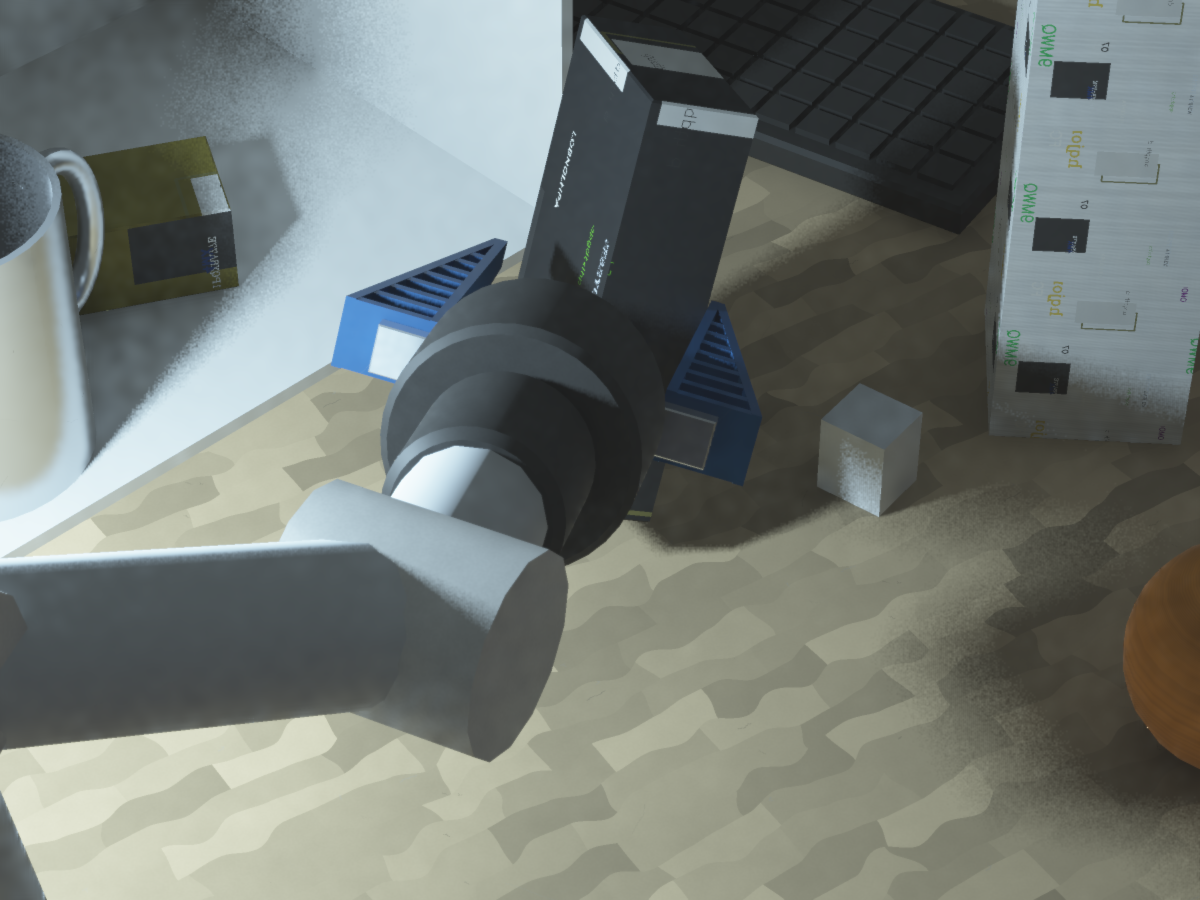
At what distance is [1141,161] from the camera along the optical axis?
3.458 ft

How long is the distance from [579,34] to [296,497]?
0.198 metres

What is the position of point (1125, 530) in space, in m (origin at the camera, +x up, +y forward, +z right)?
(-0.029, 1.105, 0.190)

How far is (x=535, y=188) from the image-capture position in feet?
4.041

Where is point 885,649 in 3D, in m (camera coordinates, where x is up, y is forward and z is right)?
(-0.069, 1.060, 0.099)

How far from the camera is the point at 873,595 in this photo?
1080 mm

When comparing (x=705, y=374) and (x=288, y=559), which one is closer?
(x=288, y=559)

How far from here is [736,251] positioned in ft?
4.024

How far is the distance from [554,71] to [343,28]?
0.135 metres

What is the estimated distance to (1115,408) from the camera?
3.704 ft

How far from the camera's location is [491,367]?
89.4 centimetres

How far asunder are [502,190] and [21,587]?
57.9 cm

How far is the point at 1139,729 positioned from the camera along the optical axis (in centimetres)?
103.2

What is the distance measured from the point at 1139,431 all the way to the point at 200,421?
1.146 feet

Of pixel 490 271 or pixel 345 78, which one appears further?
pixel 345 78

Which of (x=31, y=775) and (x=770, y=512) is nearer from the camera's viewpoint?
(x=31, y=775)

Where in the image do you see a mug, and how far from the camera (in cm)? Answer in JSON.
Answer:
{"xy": [44, 323], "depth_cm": 106.3}

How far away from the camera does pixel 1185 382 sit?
1118mm
